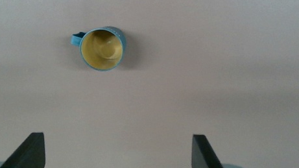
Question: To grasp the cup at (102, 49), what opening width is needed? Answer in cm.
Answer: 8.7cm

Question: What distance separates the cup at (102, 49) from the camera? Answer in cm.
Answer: 55.8cm

